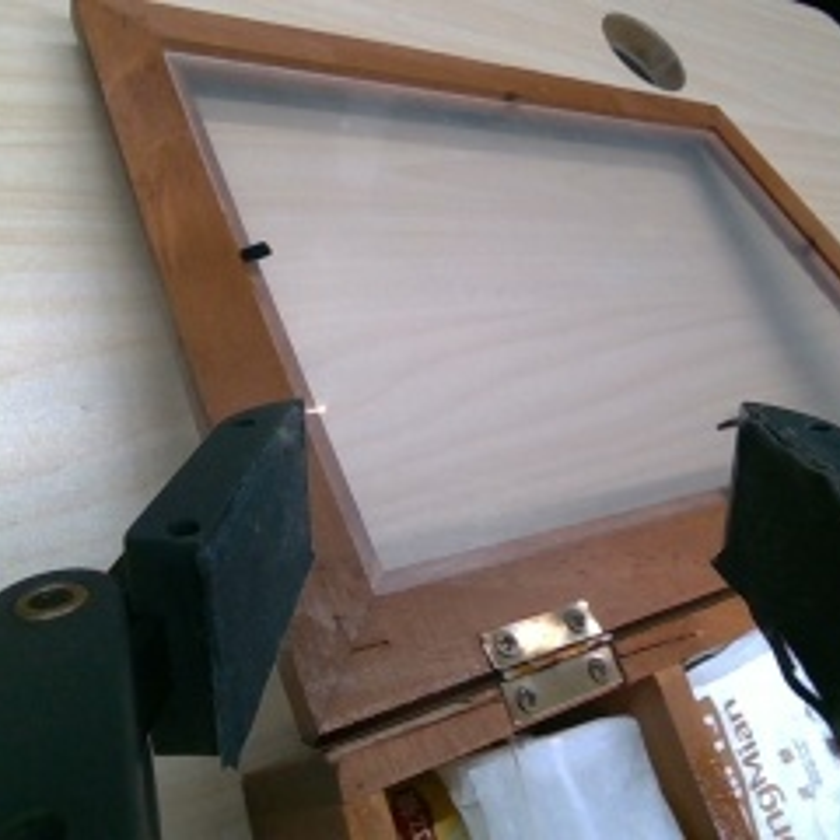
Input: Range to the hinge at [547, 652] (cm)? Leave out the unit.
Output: 13.0
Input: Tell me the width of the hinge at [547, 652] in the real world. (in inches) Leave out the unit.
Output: 0.6
